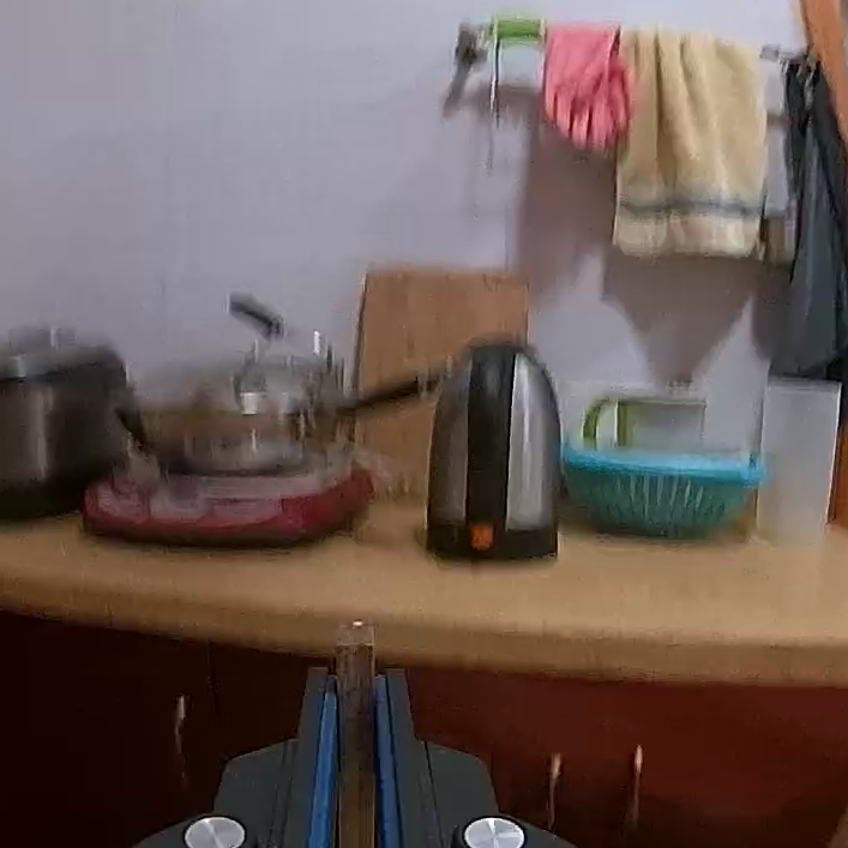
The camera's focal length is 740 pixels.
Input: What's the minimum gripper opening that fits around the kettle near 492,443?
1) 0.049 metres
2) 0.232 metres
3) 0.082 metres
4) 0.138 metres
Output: 4
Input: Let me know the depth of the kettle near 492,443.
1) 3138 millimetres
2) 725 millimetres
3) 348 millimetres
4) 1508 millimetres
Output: 2
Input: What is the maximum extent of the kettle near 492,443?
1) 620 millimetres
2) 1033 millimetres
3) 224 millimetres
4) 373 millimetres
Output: 3
